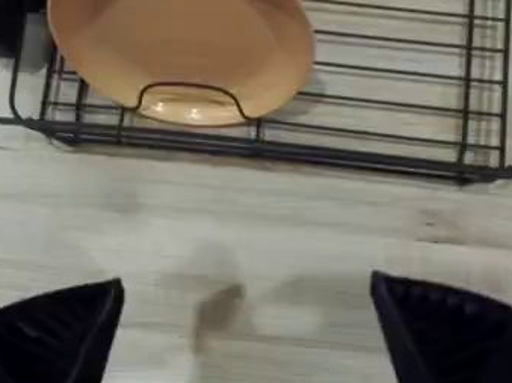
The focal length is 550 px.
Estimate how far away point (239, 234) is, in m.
0.448
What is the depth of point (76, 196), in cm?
45.5
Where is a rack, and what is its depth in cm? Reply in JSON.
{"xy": [422, 103], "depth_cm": 46.2}
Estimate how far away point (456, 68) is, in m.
0.466
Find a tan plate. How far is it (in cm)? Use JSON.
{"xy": [153, 33], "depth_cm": 39.5}
